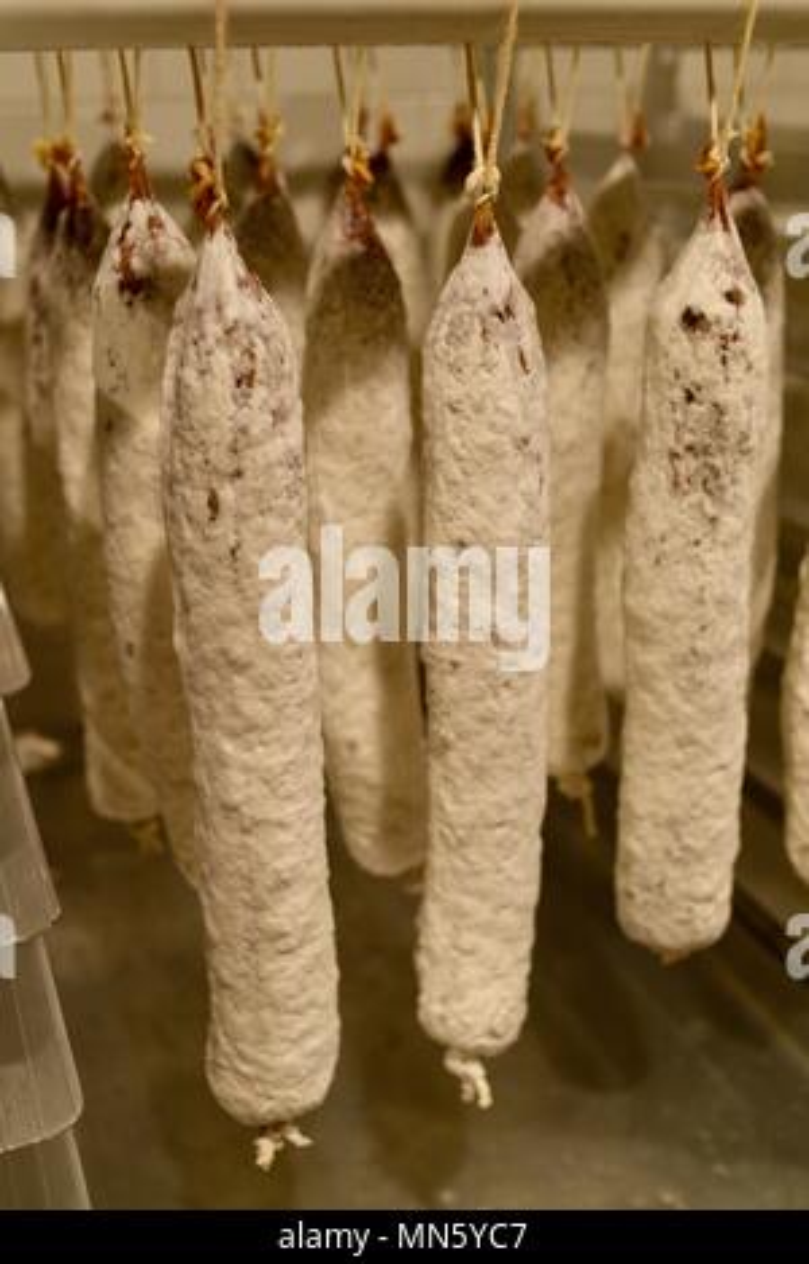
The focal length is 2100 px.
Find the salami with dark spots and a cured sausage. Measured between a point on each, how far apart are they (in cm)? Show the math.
Salami with dark spots: at (688, 596), depth ≈ 89.6 cm
Cured sausage: at (246, 693), depth ≈ 82.8 cm
Offset across the image ≈ 18.8 cm
Depth offset = 89.6 - 82.8 = 6.8 cm
Straight-line distance = sqrt(offset across the image^2 + depth offset^2) = sqrt(18.8^2 + 6.8^2) = 20.0 cm
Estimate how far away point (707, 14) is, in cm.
81.6
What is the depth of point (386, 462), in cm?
94.5
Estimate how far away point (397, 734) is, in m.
1.000
